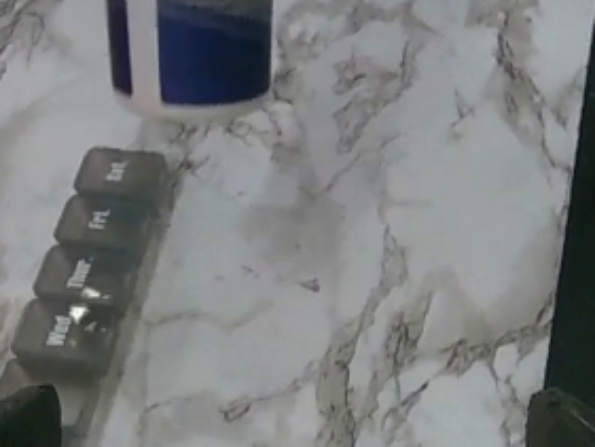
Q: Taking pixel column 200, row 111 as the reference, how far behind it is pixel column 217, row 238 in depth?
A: 13.0 centimetres
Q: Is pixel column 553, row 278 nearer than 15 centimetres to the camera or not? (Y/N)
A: N
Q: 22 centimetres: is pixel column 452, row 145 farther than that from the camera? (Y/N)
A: Y
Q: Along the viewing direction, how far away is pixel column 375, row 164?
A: 41.9 centimetres
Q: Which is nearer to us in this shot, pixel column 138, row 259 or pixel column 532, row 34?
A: pixel column 138, row 259
